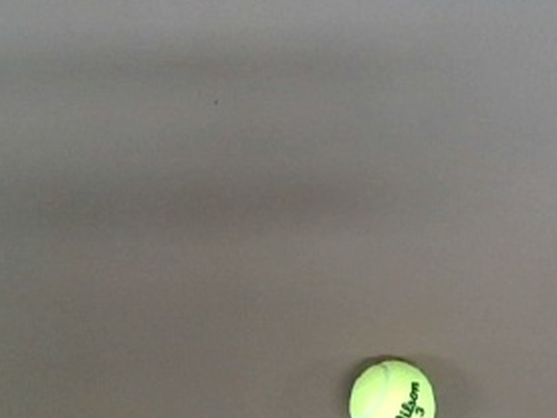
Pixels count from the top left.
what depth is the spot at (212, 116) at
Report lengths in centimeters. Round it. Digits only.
61
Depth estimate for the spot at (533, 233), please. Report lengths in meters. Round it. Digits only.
0.60
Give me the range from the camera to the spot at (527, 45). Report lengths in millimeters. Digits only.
553
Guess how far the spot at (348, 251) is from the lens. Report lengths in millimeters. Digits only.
628
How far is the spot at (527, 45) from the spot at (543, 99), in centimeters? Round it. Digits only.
4
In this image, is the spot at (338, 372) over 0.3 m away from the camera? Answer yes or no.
Yes
